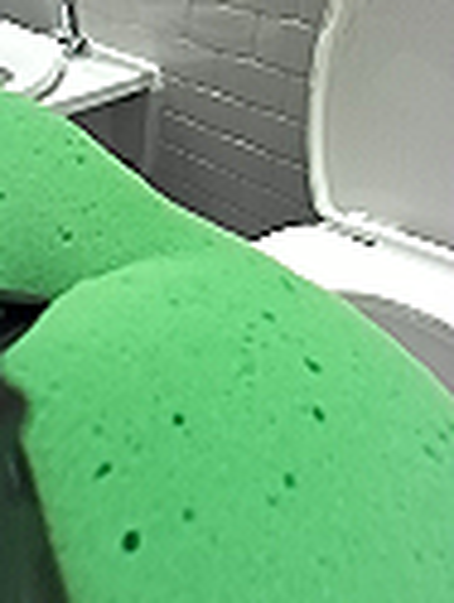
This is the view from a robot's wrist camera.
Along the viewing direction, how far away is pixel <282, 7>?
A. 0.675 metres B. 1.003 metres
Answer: A
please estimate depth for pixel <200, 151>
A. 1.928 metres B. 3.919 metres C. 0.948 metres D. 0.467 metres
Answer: C
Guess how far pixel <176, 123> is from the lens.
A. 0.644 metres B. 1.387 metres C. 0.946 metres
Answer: C
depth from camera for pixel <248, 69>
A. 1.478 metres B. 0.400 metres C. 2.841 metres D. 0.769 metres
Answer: D
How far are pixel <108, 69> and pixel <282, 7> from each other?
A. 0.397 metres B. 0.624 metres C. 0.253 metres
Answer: A
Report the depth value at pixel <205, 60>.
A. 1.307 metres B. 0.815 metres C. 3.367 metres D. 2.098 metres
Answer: B
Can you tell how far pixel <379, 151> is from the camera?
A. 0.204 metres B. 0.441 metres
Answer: B
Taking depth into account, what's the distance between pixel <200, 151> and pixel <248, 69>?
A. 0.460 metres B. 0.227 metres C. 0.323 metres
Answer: B
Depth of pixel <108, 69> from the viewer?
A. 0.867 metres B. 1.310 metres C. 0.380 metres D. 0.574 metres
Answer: A
